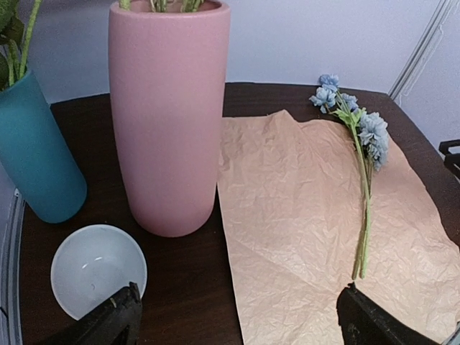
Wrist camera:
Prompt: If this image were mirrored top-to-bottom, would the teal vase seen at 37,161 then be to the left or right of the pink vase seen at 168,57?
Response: Left

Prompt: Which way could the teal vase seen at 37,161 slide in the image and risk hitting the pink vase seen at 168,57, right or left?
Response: Right

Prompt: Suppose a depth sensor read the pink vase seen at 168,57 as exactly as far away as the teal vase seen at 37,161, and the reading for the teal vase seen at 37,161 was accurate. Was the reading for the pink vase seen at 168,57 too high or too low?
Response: Too high

